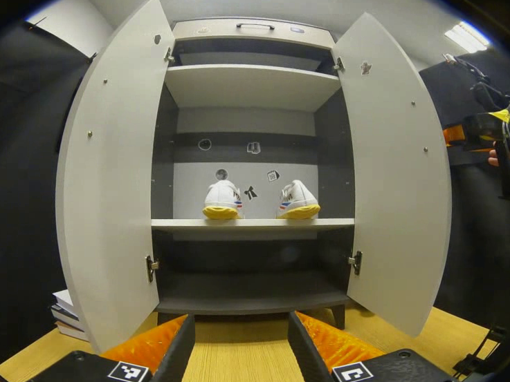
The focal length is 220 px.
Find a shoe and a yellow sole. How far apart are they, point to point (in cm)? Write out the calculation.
Shoe: at (297, 206), depth ≈ 41.4 cm
Yellow sole: at (214, 212), depth ≈ 40.8 cm
Gap in the image plane ≈ 15.8 cm
Depth gap = 41.4 - 40.8 = 0.6 cm
Total distance = √(gap in the image plane² + depth gap²) = √(15.8² + 0.6²) = 15.8 cm
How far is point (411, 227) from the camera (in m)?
0.295
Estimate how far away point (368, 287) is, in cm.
40.6
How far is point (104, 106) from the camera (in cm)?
22.1
